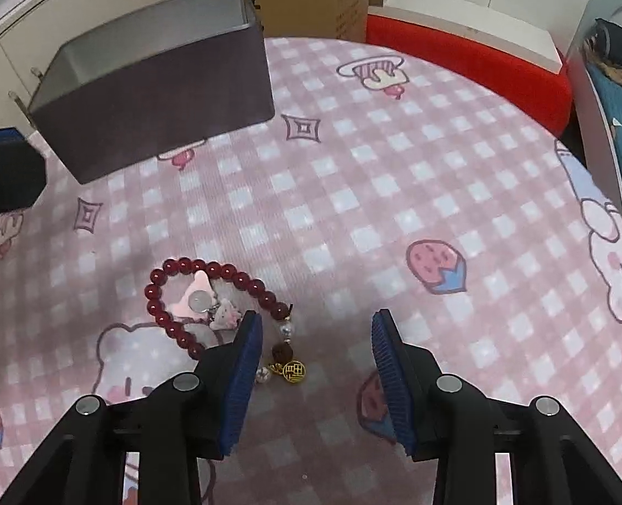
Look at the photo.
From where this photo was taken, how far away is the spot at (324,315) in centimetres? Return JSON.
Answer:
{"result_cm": 15}
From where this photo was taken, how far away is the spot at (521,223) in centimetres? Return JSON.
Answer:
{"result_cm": 16}
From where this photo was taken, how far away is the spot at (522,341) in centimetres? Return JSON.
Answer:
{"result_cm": 13}
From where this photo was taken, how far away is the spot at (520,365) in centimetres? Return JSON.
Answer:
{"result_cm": 13}
